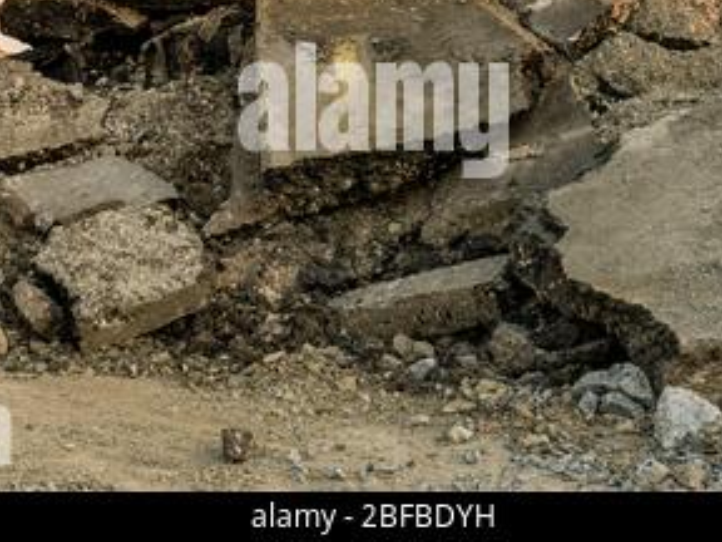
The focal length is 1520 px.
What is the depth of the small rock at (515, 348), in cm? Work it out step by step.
Endpoints: (511, 323), (511, 375)
Real size ≈ 21.1 cm
Apparent size = 375 - 323 = 52 px
Distance from the camera = focal length · real size / apparent size = 1520 · 21.1 / 52 = 616.8 cm
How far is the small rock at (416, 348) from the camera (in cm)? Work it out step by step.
Endpoints: (391, 342), (435, 357)
Real size ≈ 19.5 cm
Apparent size = √((435 - 391)² + (357 - 342)²) = 46 px
Distance from the camera = focal length · real size / apparent size = 1520 · 19.5 / 46 = 644.3 cm
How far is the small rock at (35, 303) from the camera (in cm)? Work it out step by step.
Endpoints: (13, 284), (56, 333)
Real size ≈ 29.4 cm
Apparent size = √((56 - 13)² + (333 - 284)²) = 65 px
Distance from the camera = focal length · real size / apparent size = 1520 · 29.4 / 65 = 687.5 cm
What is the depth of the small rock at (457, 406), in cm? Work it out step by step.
Endpoints: (442, 406), (476, 406)
Real size ≈ 12.8 cm
Apparent size = 476 - 442 = 34 px
Distance from the camera = focal length · real size / apparent size = 1520 · 12.8 / 34 = 572.2 cm
